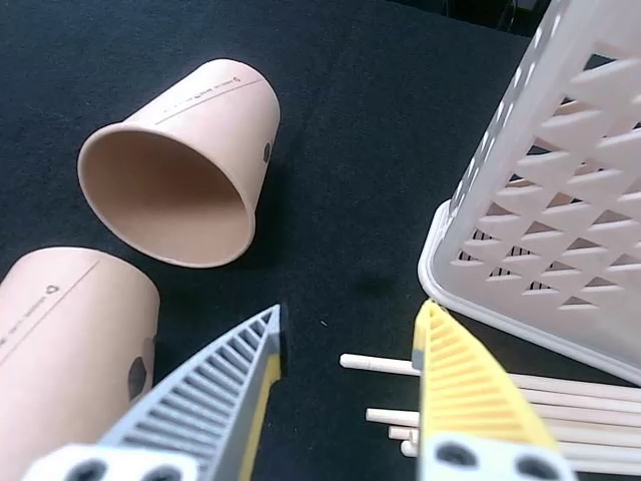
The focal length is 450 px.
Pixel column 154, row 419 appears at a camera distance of 0.083 metres.
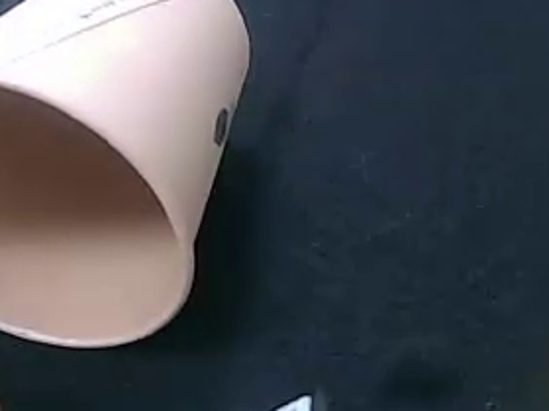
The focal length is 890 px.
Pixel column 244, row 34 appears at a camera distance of 0.241 metres.
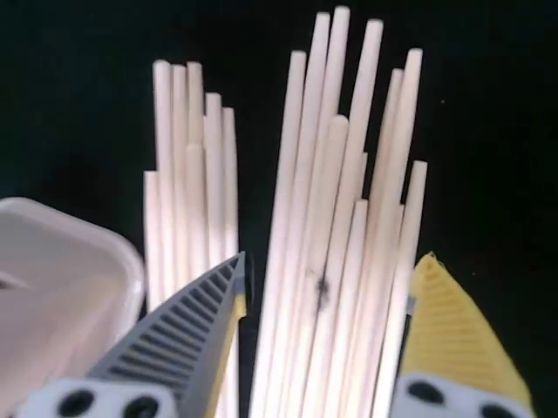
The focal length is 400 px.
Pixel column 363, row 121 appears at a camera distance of 0.128 metres.
